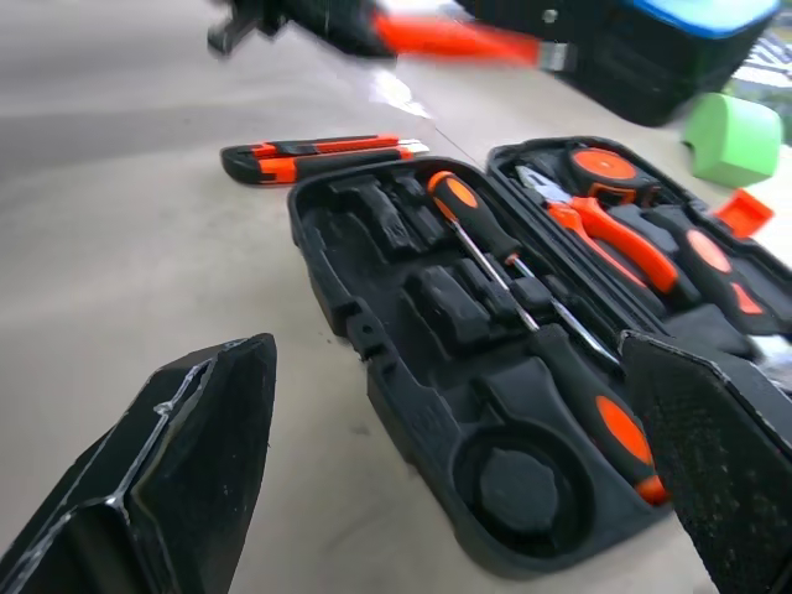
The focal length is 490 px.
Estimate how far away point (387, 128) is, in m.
0.41
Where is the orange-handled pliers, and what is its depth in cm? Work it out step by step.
Pixel: (582, 215)
Edges: (522, 166), (674, 289)
Size in the image = sqrt((674 - 522)^2 + (289 - 166)^2) = 196 px
Actual size ≈ 12.9 cm
Distance = focal length * actual size / size in the image = 490 * 12.9 / 196 = 32.2 cm
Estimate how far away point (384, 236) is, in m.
0.29
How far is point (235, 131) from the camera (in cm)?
36.7
